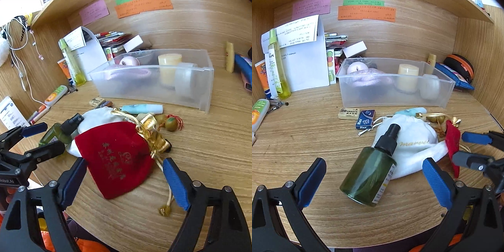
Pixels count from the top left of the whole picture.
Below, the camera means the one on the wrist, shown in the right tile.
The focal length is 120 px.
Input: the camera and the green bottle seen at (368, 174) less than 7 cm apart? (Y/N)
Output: N
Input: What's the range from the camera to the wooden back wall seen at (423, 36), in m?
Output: 0.372 m
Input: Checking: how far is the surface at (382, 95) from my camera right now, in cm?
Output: 23.6 cm
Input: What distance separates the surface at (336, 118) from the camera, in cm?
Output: 21.7 cm
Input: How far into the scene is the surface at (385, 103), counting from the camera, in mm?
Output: 252 mm
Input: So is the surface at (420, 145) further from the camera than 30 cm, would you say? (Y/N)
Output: N
